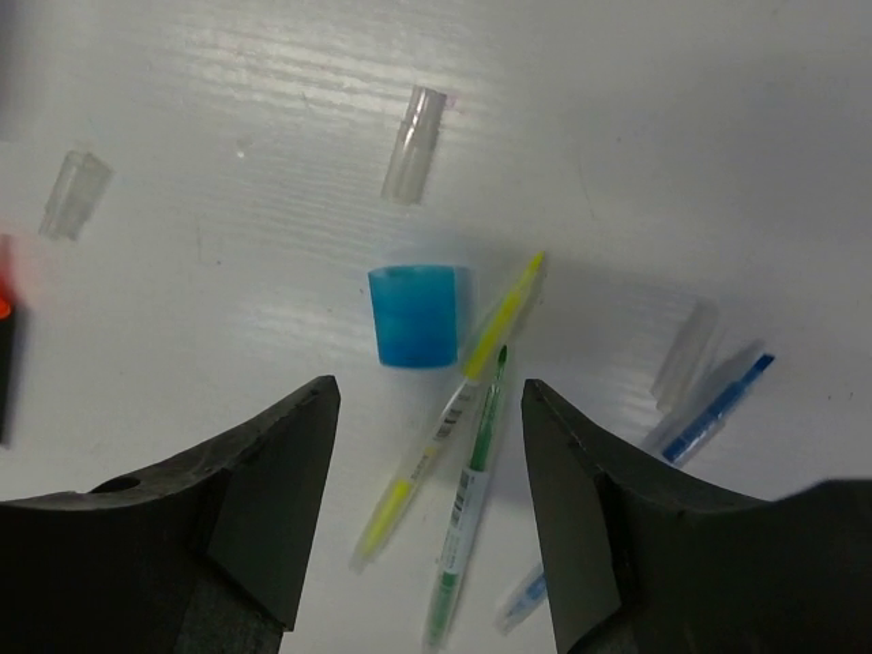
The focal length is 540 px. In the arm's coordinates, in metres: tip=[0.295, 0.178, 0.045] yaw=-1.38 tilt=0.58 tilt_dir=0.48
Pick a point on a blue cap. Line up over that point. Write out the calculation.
Blue cap: at (413, 296)
Where the gripper would land: (443, 361)
Error right in the picture ≈ -0.009 m
Error up in the picture ≈ 0.021 m
Picture right, in the arm's axes = (cos(yaw), sin(yaw)) = (cos(-1.38), sin(-1.38)) = (0.190, -0.982)
Picture up, in the arm's axes = (-sin(yaw), cos(yaw)) = (0.982, 0.190)
Move = error right * picture right + error up * picture up = -0.009 * (0.190, -0.982) + 0.021 * (0.982, 0.190) = (0.019, 0.013) m
Goal = tip + move = (0.295, 0.178) + (0.019, 0.013) = (0.314, 0.191) m
Distance to move = sqrt(0.019^2 + 0.013^2) = 0.023 m
Lined up to begin with (within 0.02 m)? 0.023 >= 0.02, so no
